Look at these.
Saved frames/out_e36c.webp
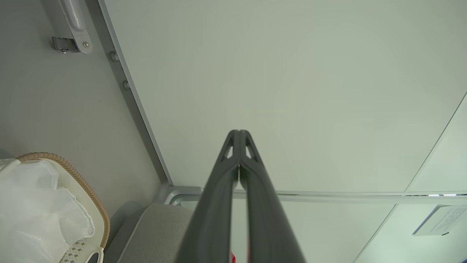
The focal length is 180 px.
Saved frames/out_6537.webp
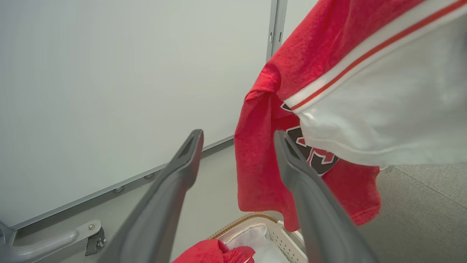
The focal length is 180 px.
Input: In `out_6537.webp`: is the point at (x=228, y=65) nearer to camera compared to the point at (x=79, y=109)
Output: no
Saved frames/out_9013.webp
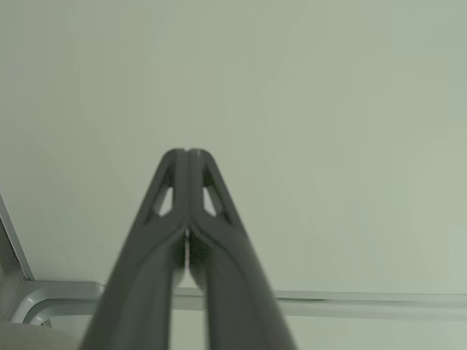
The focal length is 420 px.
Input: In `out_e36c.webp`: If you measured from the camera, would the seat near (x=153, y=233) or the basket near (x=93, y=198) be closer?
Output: basket
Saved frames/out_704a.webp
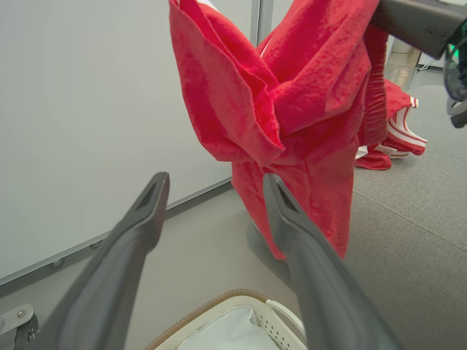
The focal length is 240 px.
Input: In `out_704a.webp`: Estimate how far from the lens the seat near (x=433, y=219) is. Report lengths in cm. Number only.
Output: 37.5
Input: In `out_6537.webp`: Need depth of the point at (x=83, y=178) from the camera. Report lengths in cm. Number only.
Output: 52.0
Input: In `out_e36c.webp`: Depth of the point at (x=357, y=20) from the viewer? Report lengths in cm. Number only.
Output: 45.7
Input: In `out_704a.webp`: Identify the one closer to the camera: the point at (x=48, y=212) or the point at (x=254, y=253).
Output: point at (x=48, y=212)
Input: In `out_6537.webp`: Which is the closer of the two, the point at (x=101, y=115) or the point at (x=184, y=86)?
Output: point at (x=101, y=115)
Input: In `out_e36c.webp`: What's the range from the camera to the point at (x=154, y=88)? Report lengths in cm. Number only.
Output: 63.3
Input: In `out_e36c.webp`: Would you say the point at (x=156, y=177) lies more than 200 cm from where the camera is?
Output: no
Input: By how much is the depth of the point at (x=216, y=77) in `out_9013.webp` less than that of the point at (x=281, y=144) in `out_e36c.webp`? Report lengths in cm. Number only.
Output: 9.7
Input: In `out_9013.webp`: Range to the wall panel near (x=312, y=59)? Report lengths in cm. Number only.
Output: 59.8
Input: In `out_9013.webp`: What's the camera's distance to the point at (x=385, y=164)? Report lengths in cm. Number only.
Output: 70.8
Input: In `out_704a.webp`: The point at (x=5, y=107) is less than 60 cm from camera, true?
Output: yes
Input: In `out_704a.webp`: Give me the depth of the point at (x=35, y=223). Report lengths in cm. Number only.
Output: 50.1
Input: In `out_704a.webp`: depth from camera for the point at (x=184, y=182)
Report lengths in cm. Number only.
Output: 75.9
